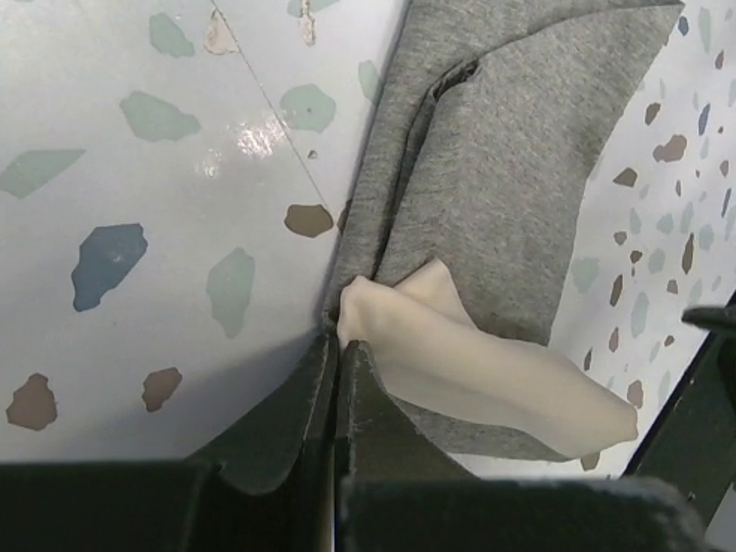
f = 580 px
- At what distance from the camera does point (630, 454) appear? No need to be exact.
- ~284 mm
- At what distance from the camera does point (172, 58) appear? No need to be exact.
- ~115 mm
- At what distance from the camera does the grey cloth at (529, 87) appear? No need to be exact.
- ~171 mm
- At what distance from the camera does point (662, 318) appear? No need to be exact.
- ~279 mm
